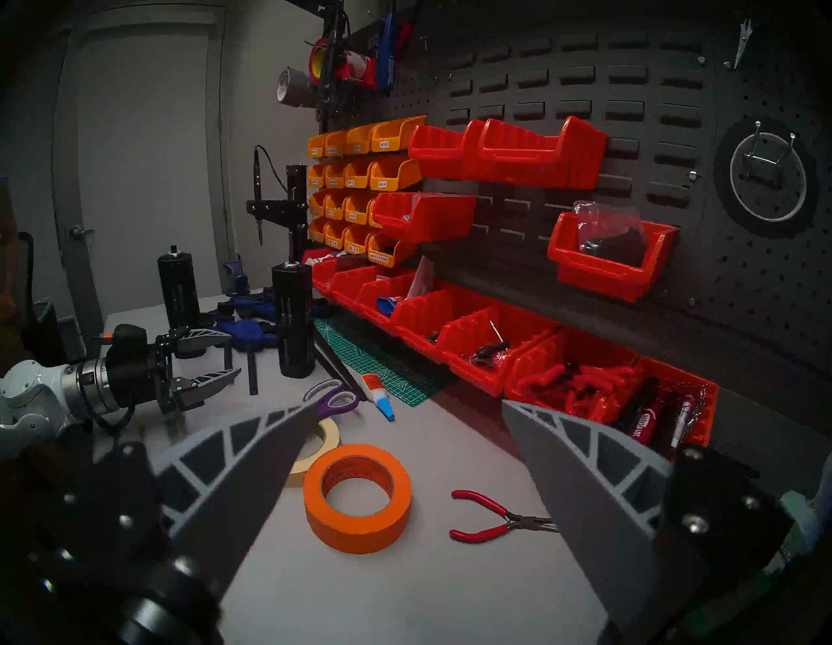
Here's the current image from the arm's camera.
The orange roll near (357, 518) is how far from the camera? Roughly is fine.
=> 29 centimetres
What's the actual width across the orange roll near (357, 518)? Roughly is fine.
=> 11 centimetres
